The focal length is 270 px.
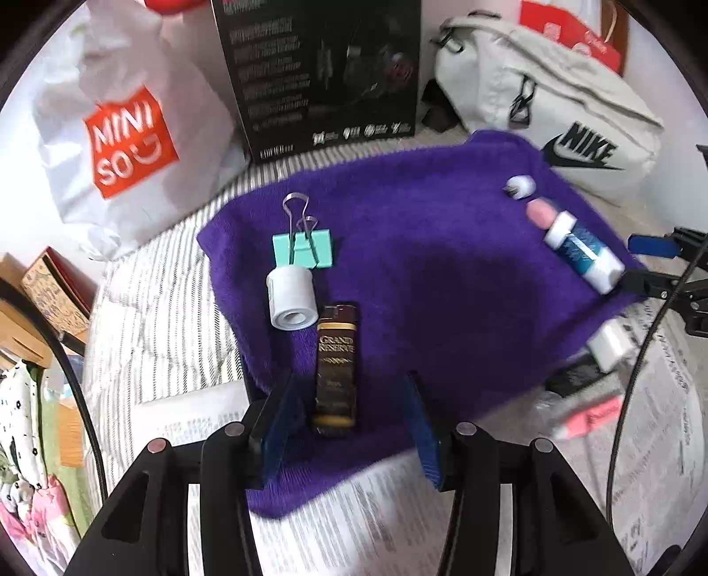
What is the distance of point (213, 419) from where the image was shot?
0.486 feet

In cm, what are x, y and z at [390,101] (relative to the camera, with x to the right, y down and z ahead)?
(4.9, -24.4, 25.1)

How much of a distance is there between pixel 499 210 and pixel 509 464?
230 millimetres

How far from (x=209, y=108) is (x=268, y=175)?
109 mm

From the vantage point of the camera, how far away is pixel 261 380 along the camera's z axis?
13.0 cm

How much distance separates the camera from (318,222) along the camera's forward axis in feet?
0.715

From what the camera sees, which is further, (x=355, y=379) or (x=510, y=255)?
(x=510, y=255)

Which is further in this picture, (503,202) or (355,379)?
(503,202)

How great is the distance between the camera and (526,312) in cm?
16.7

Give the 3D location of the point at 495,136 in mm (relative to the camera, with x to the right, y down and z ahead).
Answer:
(167, -196, 233)

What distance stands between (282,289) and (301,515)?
0.135 meters

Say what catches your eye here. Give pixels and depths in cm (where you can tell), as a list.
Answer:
- white tape roll (291,300): 15.3 cm
- teal binder clip (303,248): 18.8 cm
- brown Grand Reserve lighter (336,368): 14.8 cm
- black headset box (323,75): 20.8 cm
- Miniso bag (124,133)
- purple towel (421,266): 19.1 cm

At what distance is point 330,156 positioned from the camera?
0.286 m

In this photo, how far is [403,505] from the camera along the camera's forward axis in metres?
0.120

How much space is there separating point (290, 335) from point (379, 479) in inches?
4.09

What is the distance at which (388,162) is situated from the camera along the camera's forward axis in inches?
8.47

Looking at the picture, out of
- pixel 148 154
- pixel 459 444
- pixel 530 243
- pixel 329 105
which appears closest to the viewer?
pixel 459 444

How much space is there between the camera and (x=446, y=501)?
118 millimetres
